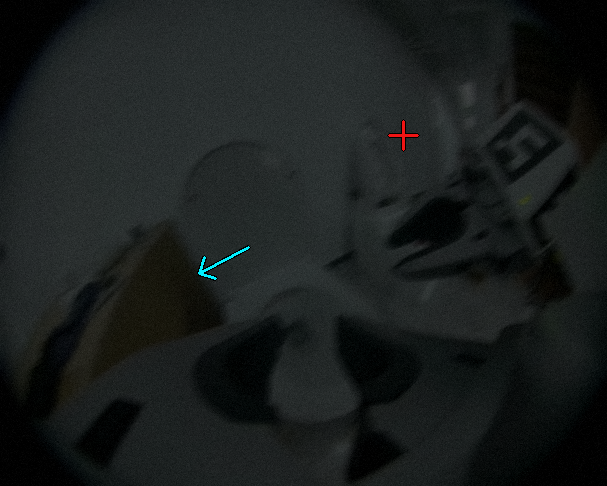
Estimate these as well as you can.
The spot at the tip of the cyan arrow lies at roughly 53.9 cm from the camera.
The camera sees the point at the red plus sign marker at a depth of 108.7 cm.
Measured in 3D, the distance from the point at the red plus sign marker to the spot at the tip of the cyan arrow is 199.5 cm.
